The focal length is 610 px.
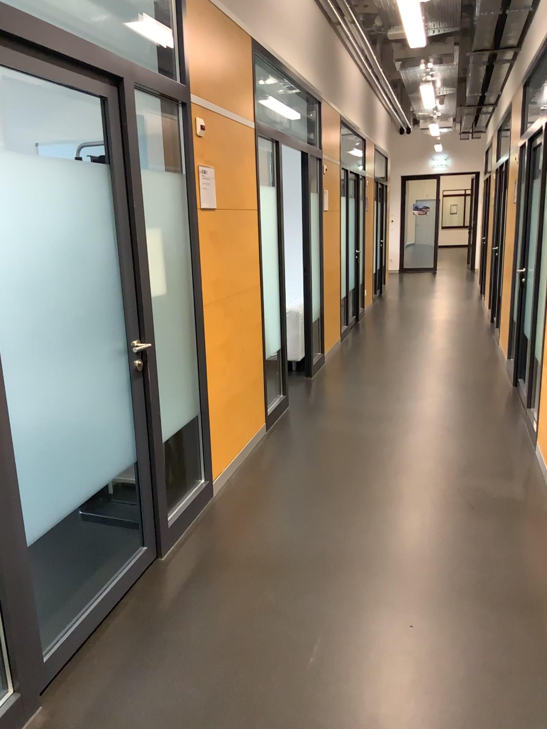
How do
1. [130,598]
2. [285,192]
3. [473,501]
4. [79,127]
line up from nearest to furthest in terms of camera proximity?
[130,598] < [473,501] < [79,127] < [285,192]

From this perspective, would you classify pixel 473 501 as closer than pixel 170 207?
No

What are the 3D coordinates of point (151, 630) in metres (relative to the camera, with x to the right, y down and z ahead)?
(-0.47, 1.01, 2.32)

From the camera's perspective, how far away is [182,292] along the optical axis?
3.01 metres

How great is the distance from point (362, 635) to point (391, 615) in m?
0.17

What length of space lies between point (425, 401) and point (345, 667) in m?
3.04

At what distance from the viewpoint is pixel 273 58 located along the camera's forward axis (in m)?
4.43

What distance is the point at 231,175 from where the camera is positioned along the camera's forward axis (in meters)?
3.59

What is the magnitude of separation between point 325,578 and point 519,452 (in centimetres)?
185

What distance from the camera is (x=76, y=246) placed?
218cm

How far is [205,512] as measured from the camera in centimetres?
325

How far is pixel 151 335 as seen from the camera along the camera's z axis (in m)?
2.60

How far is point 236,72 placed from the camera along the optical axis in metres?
3.64

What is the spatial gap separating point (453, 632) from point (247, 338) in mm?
2209

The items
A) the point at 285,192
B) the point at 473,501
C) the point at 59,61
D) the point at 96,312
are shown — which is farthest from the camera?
the point at 285,192

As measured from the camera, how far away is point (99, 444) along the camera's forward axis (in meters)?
2.37

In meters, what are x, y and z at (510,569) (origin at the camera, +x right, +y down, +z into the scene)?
(1.02, 0.89, 2.64)

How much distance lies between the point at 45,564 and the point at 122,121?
195 cm

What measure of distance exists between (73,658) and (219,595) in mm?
599

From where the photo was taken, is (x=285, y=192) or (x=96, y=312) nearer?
(x=96, y=312)

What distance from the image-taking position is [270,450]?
407cm

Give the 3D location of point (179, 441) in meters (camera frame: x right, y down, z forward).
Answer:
(-0.48, 0.39, 3.07)

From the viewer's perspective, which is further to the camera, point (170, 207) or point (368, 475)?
point (368, 475)
